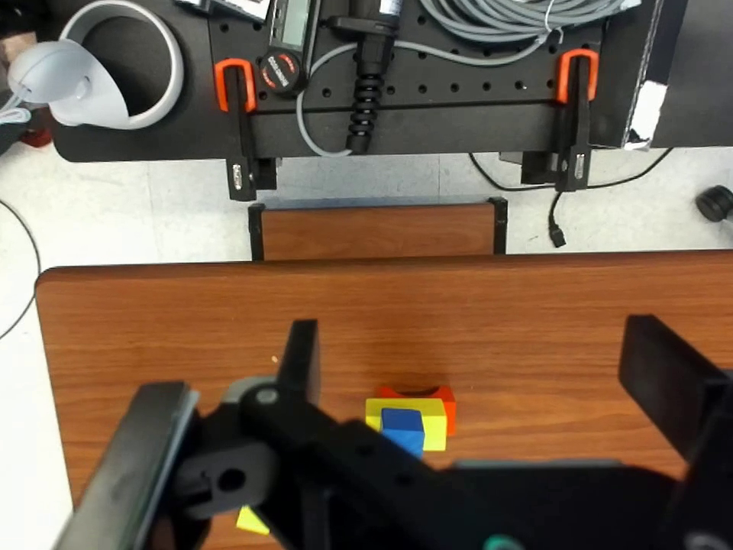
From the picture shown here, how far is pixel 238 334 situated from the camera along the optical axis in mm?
472

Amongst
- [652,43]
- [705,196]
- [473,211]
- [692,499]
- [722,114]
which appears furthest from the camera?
[705,196]

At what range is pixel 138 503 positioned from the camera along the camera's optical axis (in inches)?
3.33

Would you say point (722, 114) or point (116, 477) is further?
point (722, 114)

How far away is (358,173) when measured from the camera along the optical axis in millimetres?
1146

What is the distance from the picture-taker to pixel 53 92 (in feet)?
1.208

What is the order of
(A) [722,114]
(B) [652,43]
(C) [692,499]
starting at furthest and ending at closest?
(A) [722,114] > (B) [652,43] > (C) [692,499]

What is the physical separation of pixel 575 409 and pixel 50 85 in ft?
1.528

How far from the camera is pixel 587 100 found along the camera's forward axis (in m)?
0.408

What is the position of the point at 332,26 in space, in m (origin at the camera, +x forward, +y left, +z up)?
(0.401, 0.024, 0.177)

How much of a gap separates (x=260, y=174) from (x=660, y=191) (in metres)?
0.961

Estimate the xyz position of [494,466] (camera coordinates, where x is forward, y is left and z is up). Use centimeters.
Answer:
(9.8, -2.2, -3.4)

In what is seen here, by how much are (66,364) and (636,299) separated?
48.4 cm

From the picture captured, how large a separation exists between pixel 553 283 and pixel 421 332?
0.380ft

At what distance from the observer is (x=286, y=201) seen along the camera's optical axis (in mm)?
1159

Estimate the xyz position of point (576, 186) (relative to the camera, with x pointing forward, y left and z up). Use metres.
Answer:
(0.430, -0.163, 0.068)

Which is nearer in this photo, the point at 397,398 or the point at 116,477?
the point at 116,477

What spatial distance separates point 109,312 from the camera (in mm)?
470

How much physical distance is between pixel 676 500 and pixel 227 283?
1.360 feet

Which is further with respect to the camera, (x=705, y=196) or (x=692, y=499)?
(x=705, y=196)

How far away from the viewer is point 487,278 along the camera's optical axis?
45.4 centimetres

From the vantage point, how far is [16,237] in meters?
1.265
